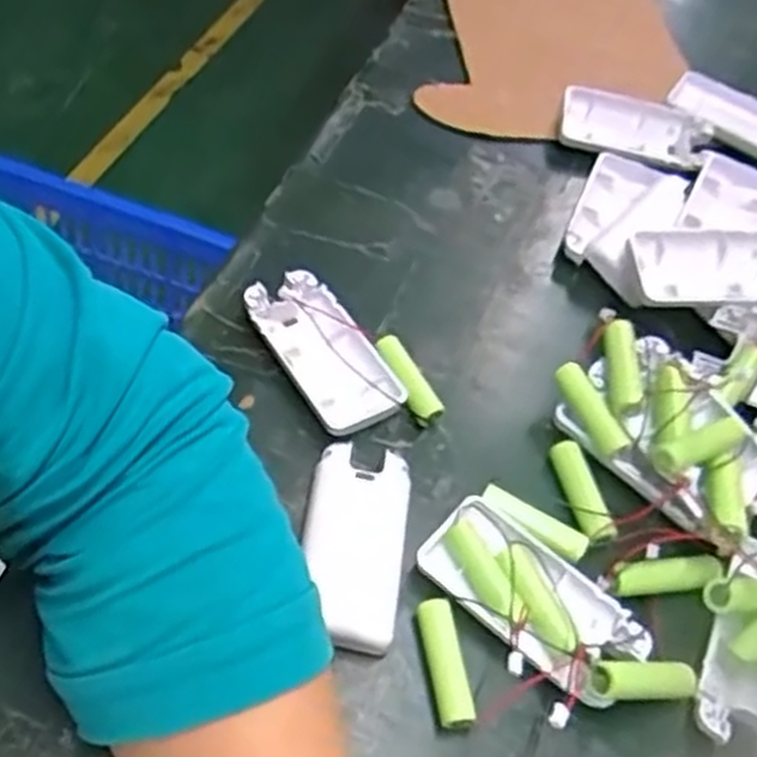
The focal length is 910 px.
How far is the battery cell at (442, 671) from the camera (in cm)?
36.7
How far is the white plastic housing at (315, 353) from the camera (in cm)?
45.0
